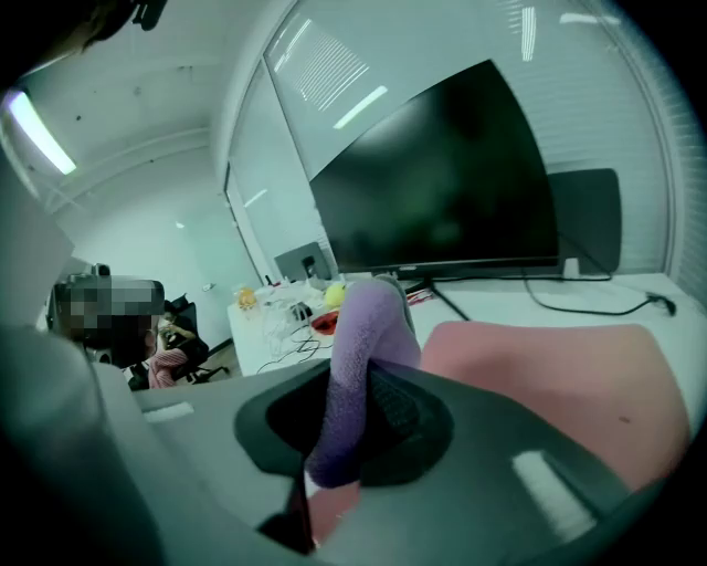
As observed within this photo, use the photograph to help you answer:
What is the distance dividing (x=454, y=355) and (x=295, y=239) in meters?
1.166

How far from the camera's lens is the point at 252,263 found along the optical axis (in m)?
2.654

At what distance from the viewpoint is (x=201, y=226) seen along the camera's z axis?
2.104 metres

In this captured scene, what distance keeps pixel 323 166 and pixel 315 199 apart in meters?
0.246

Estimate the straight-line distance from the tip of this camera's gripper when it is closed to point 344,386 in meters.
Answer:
0.023

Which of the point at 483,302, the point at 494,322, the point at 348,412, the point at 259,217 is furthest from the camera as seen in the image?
the point at 259,217

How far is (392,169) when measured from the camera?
1.132ft

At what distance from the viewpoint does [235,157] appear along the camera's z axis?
4.513 feet

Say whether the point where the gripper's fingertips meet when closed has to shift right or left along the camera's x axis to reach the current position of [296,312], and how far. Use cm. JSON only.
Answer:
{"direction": "left", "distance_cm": 18.1}

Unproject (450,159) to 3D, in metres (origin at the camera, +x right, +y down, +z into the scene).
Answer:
(0.188, -0.227, 0.252)

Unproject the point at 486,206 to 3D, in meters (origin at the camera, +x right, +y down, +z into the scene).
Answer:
(0.248, -0.133, 0.244)

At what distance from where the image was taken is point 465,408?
4.5 cm

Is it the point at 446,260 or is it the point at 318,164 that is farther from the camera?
the point at 318,164

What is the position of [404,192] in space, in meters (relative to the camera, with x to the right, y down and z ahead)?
(0.123, -0.198, 0.351)

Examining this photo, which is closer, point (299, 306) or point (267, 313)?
point (299, 306)

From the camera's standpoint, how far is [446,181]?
27.7 centimetres

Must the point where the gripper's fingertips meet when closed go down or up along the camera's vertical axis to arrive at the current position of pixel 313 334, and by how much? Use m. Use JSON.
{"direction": "down", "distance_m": 0.120}

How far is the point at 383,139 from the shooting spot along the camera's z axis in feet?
1.059

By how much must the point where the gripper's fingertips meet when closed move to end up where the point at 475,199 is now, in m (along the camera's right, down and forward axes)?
(0.238, -0.201, 0.147)

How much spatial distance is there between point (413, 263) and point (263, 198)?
4.666 feet

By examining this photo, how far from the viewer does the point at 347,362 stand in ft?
0.296

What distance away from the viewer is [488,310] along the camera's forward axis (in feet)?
1.062

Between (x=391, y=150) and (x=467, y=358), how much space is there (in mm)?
453

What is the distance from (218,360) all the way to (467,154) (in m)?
3.271

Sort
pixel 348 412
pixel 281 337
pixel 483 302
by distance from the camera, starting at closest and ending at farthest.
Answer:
1. pixel 348 412
2. pixel 483 302
3. pixel 281 337

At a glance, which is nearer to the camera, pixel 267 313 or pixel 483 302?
pixel 483 302

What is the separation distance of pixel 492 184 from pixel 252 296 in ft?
3.322
